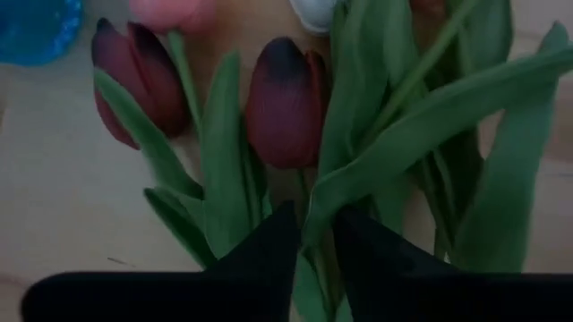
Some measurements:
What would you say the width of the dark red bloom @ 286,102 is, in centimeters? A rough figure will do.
3 cm.
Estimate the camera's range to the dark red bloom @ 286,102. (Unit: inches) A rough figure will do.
4 in.
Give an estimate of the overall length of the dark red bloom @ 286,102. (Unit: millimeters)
44 mm.
